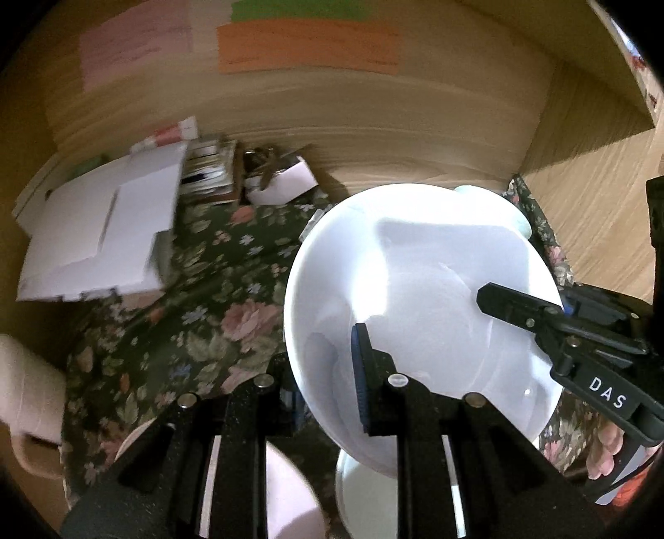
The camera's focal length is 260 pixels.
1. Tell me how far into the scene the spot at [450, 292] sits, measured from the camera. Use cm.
Somewhere near 14.4 cm.
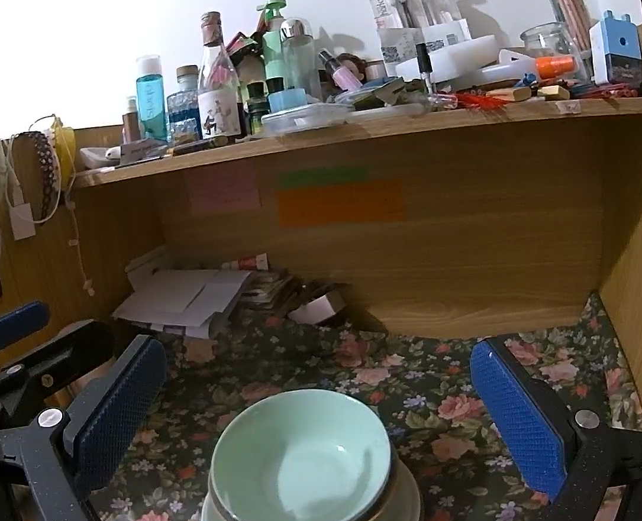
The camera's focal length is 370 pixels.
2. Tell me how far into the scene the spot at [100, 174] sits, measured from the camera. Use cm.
Somewhere near 41.6 cm.
